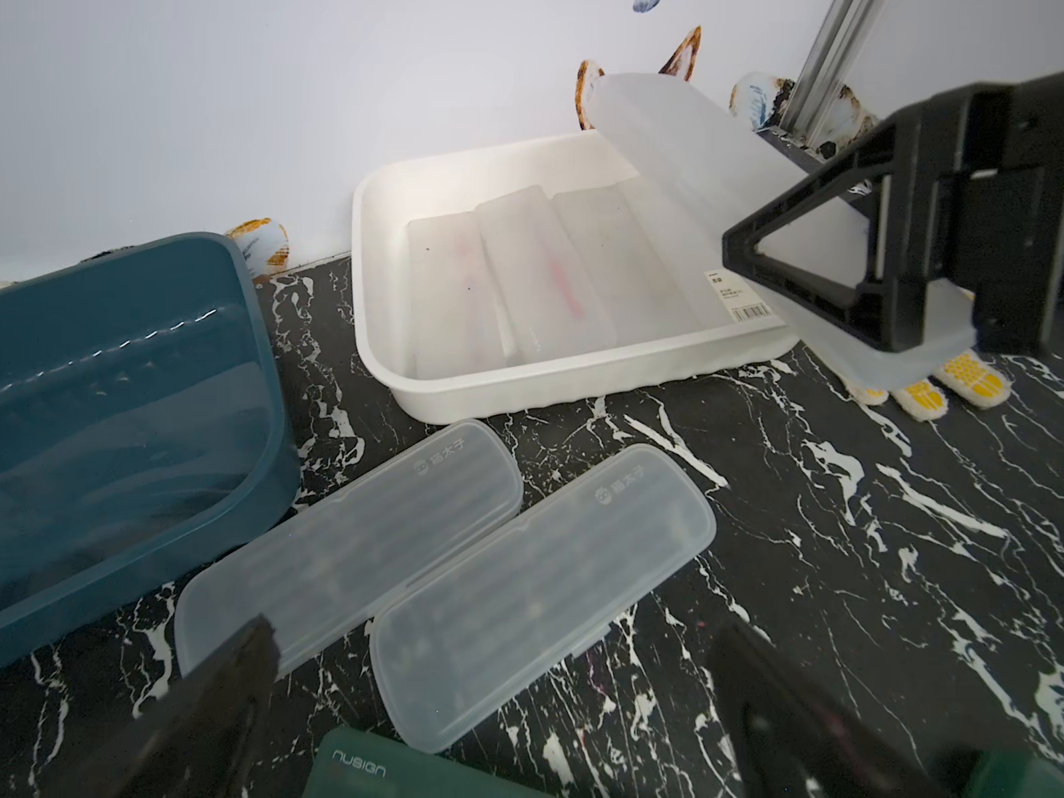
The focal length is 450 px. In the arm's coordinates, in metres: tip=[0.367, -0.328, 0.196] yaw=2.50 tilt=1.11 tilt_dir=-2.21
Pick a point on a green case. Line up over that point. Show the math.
Green case: at (368, 766)
Going straight down, the gripper lands at: (503, 703)
Error right in the picture: about -0.063 m
Error up in the picture: about -0.024 m
Picture right, in the arm's axes = (cos(yaw), sin(yaw)) = (cos(2.50), sin(2.50)) = (-0.801, 0.598)
Picture up, in the arm's axes = (-sin(yaw), cos(yaw)) = (-0.598, -0.801)
Move = error right * picture right + error up * picture up = -0.063 * (-0.801, 0.598) + (-0.024) * (-0.598, -0.801) = (0.065, -0.018) m
Goal = tip + move = (0.367, -0.328) + (0.065, -0.018) = (0.432, -0.346) m
Distance to move = sqrt(0.065^2 + (-0.018)^2) = 0.067 m
Already lined up (within 0.02 m)? 0.067 >= 0.02, so no
